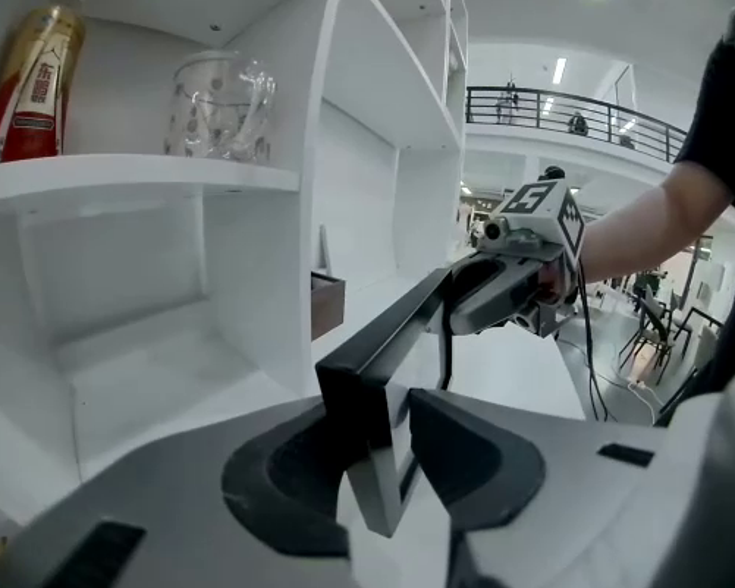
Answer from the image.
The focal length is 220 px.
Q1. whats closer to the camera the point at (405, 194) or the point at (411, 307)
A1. The point at (411, 307).

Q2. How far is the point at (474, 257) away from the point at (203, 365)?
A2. 38.4 cm.

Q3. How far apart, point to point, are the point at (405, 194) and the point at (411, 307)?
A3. 80.4 cm.

